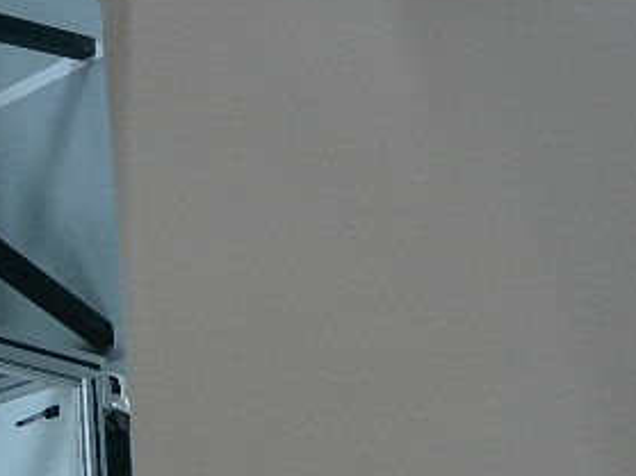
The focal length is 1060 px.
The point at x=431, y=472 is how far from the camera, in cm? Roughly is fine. 51
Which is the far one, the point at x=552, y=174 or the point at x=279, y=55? point at x=279, y=55
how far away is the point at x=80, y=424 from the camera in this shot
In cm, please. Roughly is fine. 152
